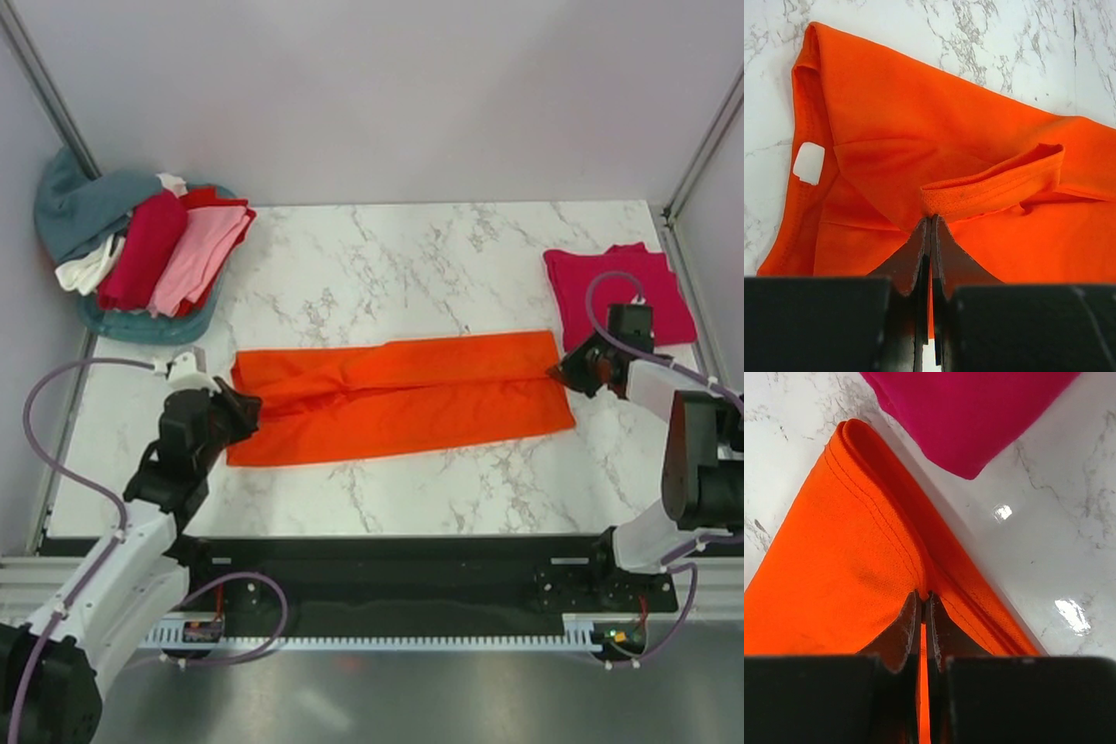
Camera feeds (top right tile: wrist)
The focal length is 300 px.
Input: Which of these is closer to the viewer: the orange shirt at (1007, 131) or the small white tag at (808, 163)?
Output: The small white tag
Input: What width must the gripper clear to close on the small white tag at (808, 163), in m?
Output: 0.018 metres
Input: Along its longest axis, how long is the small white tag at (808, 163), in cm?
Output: 2.7 centimetres
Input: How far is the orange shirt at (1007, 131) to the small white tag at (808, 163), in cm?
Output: 18.2 centimetres
